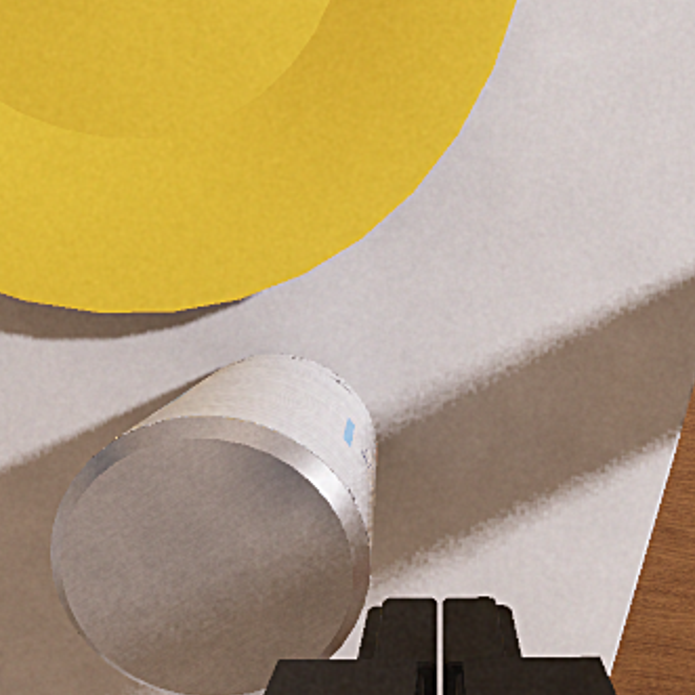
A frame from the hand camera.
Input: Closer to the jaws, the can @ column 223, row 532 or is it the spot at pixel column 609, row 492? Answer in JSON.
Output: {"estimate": "can @ column 223, row 532"}
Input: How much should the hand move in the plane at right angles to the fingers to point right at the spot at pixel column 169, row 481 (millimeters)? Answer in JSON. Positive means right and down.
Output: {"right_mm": -60, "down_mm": -27}
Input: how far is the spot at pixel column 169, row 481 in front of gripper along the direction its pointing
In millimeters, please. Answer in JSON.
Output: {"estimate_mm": 26}
